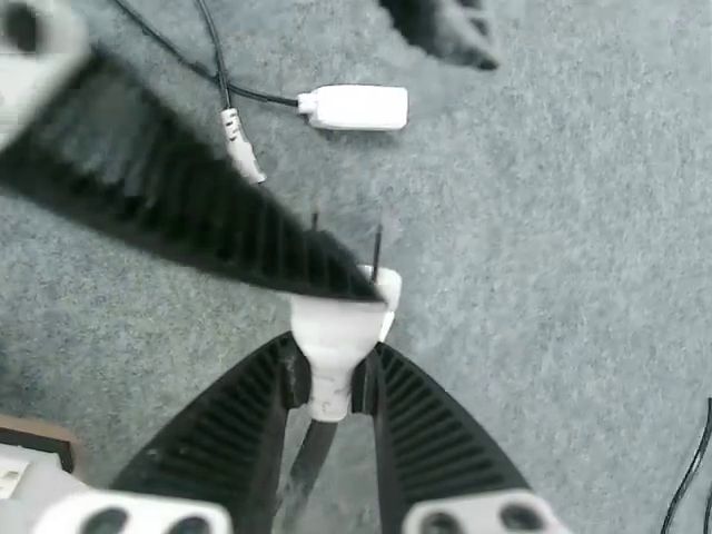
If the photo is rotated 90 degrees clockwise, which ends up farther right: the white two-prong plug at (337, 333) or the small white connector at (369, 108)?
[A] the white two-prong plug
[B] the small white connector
[B]
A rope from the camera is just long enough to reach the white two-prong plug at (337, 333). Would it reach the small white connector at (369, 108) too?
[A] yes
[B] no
[B]
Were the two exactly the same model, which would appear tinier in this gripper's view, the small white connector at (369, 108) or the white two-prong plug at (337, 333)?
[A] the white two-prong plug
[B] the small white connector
[B]
